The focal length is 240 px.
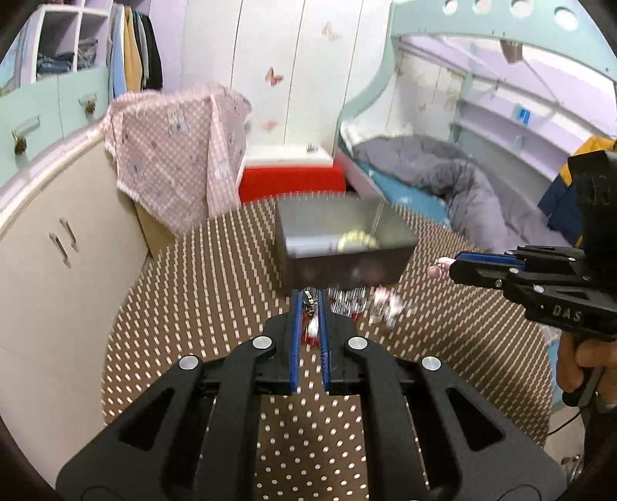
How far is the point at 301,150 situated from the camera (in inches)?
60.02

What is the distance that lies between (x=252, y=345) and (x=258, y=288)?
7.10 inches

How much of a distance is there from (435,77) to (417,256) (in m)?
1.96

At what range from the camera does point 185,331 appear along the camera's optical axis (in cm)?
19.6

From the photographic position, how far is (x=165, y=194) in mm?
859

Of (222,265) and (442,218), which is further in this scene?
(442,218)

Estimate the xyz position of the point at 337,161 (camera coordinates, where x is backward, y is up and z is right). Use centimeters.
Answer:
(-167.6, 56.5, 20.0)

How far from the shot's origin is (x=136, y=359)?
158mm

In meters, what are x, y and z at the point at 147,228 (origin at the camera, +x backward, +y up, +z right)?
(-0.967, 0.049, -0.790)

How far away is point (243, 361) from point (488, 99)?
2281mm

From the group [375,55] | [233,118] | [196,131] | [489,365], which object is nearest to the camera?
[489,365]

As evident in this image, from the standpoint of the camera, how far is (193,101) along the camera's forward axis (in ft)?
2.26

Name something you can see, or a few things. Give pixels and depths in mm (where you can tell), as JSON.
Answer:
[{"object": "open grey tin box", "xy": [347, 266], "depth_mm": 228}, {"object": "grey quilt", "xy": [444, 174], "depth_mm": 1050}, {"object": "yellow bracelet", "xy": [357, 239]}, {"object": "pink checked cloth", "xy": [181, 154], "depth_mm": 790}, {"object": "dotted brown table", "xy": [216, 293], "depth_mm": 238}]

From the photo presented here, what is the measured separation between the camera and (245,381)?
0.06m

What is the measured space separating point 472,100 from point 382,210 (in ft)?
6.97

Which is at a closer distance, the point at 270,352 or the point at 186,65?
the point at 270,352

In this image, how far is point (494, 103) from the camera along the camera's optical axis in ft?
4.09

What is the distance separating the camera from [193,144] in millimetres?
780
